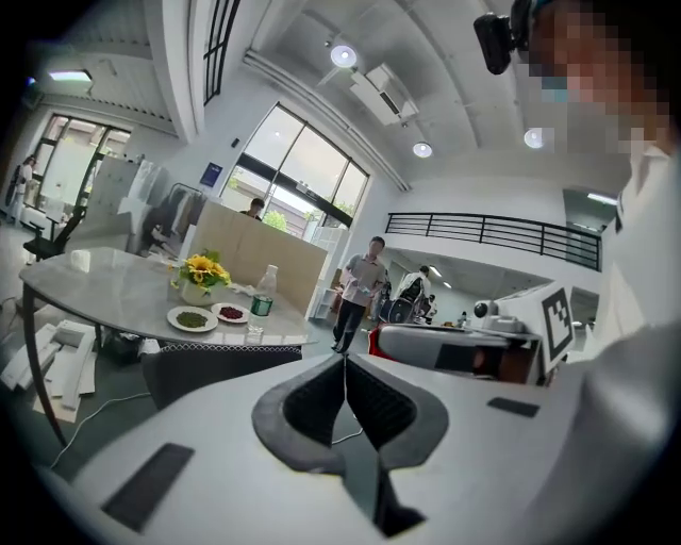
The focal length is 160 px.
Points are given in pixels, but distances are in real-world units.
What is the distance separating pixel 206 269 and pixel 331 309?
11.812 feet

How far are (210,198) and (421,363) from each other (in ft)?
11.719

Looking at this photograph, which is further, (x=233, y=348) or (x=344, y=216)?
(x=344, y=216)

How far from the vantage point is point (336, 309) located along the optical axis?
4.009 meters

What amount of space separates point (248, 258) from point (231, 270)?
14.2 centimetres

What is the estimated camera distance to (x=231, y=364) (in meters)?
0.268

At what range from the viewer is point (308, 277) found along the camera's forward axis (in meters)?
1.328

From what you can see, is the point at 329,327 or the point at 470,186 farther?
the point at 470,186

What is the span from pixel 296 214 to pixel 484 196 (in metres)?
5.007

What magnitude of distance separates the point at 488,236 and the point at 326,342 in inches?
167.01

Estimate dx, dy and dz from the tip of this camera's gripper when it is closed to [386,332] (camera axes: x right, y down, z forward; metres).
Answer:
(0.024, -0.008, 0.005)

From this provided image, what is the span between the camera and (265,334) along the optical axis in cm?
49.8

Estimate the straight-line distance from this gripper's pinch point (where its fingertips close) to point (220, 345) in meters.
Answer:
0.286

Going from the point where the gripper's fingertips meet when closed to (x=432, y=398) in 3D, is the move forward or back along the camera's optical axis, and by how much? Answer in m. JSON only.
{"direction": "back", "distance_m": 0.057}

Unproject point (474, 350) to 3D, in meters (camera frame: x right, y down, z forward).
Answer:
(0.088, 0.053, 0.085)

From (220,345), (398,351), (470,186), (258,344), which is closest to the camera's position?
(398,351)

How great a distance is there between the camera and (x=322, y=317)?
319.8 cm

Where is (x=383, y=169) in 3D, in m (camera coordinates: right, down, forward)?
(1.250, -3.273, 4.519)

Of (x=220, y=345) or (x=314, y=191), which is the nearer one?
(x=220, y=345)

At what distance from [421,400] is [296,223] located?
14.126 feet

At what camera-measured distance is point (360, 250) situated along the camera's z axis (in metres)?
4.885

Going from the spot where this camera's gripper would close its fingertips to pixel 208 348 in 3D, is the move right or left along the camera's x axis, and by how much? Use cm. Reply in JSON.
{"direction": "left", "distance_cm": 25.7}

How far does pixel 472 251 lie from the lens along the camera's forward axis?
10.722 feet

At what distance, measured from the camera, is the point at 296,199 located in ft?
12.376

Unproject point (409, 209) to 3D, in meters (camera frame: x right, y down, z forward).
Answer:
(2.135, -2.099, 4.880)

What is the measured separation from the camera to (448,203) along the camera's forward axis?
393.7 centimetres

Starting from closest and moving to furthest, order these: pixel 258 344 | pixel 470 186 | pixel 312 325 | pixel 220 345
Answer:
pixel 220 345 → pixel 258 344 → pixel 312 325 → pixel 470 186
